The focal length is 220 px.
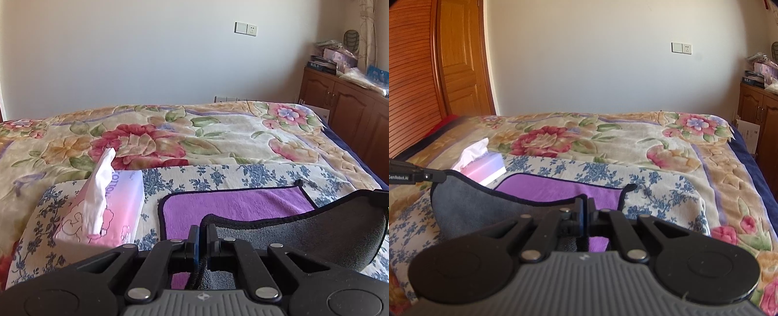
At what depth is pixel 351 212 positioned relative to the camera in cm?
20.6

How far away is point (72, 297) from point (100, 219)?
194mm

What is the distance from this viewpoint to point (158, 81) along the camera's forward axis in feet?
4.815

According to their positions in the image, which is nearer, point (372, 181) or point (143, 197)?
point (143, 197)

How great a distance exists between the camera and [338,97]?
4.077 feet

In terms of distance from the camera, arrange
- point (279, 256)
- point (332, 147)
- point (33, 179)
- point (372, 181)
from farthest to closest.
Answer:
point (332, 147) > point (372, 181) > point (33, 179) > point (279, 256)

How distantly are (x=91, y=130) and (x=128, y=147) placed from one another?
0.181m

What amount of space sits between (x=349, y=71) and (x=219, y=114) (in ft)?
3.785

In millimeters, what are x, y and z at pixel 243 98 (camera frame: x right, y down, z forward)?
(383, -482, 1643)

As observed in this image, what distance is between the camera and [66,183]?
0.389 m

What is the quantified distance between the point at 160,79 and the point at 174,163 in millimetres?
1155

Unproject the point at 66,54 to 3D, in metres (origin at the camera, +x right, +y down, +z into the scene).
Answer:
(-0.902, -0.752, 1.205)

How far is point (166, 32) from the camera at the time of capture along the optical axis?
4.249ft

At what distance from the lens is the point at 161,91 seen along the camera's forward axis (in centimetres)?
151.3

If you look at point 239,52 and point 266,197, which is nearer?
point 266,197

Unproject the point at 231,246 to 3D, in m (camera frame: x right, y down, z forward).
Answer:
(0.017, 0.042, 0.095)

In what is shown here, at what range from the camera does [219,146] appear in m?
0.599

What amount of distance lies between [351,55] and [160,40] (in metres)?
1.428

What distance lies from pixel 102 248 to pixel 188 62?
145.6 cm

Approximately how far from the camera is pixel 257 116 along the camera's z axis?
811 millimetres

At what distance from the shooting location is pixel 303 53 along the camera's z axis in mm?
1496

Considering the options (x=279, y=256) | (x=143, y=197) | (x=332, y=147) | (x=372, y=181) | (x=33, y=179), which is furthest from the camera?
(x=332, y=147)
